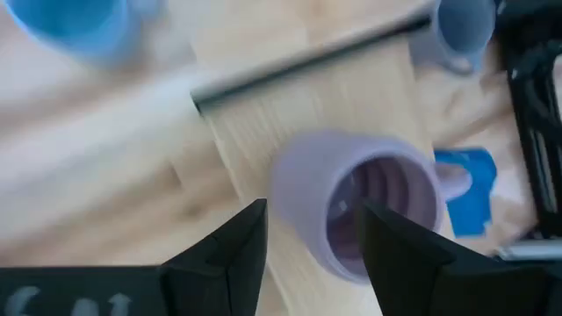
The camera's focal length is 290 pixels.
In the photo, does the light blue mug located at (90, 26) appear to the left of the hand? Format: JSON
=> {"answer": true}
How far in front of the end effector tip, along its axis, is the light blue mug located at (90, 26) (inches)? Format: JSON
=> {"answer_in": 9.9}
